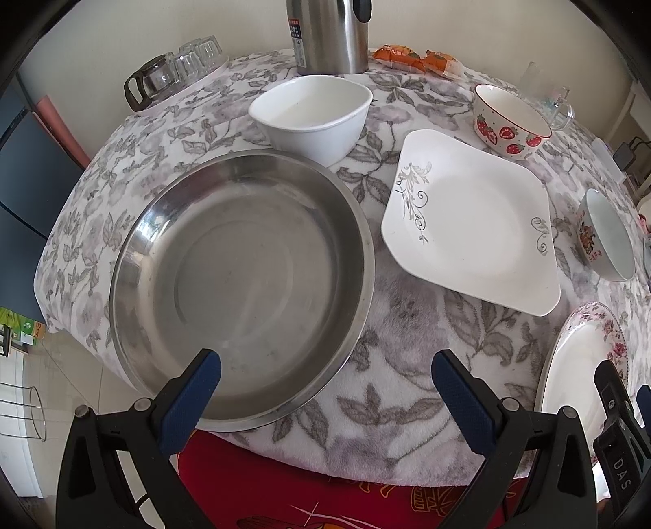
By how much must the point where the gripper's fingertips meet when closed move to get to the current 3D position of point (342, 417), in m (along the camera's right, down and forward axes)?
(0.013, 0.060, 0.024)

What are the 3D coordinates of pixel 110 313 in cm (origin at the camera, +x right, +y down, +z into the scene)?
(-19.2, 3.0, 16.2)

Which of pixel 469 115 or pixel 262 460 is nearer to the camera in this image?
pixel 262 460

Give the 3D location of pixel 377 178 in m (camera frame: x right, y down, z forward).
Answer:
(0.051, -0.098, 0.223)

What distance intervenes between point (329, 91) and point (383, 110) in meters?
0.087

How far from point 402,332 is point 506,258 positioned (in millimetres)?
120

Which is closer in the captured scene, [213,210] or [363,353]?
[363,353]

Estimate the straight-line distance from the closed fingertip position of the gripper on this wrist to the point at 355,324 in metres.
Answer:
0.026

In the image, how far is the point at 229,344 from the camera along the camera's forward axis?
0.592 ft

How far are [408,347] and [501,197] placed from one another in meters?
0.182

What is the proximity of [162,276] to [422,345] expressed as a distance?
238mm

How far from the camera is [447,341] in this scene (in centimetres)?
16.6

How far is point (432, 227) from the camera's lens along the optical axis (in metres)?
0.195

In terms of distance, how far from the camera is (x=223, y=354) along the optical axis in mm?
178

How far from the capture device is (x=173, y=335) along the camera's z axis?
0.187m

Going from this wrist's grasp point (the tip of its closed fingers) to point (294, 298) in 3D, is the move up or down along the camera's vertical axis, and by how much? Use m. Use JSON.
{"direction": "up", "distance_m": 0.021}

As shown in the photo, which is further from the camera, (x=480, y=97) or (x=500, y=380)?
(x=480, y=97)

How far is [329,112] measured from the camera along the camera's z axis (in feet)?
0.805

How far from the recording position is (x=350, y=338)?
14.4cm

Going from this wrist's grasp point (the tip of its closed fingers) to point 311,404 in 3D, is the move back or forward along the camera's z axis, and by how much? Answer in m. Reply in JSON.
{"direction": "forward", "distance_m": 0.030}

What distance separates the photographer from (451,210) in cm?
19.9

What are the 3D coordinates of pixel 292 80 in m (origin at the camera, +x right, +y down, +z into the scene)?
(-0.035, -0.221, 0.211)

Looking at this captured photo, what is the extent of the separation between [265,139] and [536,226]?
0.315 meters

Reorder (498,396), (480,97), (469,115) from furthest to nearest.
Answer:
(469,115)
(480,97)
(498,396)

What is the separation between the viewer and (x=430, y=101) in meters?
0.270

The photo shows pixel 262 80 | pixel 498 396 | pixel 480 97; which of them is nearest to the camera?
pixel 498 396

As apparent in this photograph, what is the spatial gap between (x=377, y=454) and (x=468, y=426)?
0.102m
